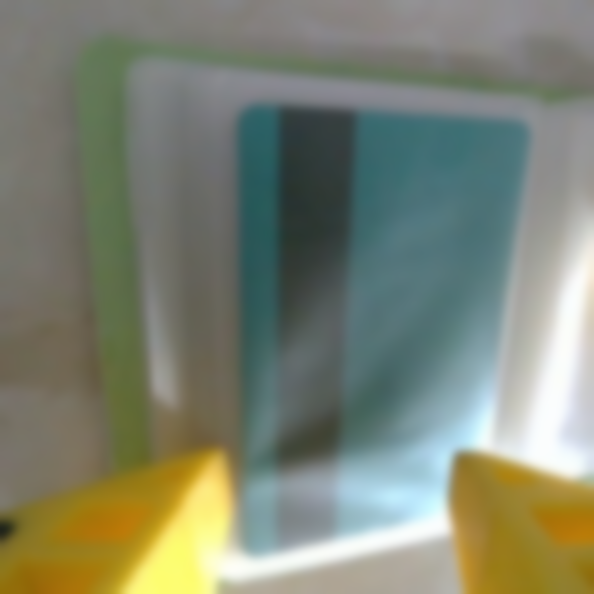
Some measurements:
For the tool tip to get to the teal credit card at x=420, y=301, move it 1.5cm right, 2.8cm up and 1.6cm forward.
